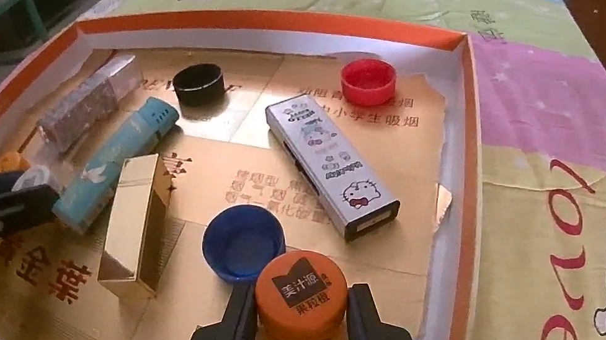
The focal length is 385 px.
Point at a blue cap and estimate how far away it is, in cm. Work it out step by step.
Location: (243, 241)
Opposite edges: (213, 272), (269, 212)
Size in pixels = √((269 − 213)² + (272 − 212)²) = 82 px
Actual size ≈ 3.0 cm
Depth = focal length × actual size ÷ size in pixels = 385 × 3.0 ÷ 82 = 14.1 cm
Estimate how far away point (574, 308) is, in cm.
12.5
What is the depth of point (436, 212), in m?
0.156
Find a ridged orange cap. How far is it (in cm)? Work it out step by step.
Location: (301, 298)
Opposite edges: (256, 298), (346, 298)
Size in pixels = 346 − 256 = 90 px
Actual size ≈ 2.8 cm
Depth = focal length × actual size ÷ size in pixels = 385 × 2.8 ÷ 90 = 12.0 cm
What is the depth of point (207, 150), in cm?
18.6
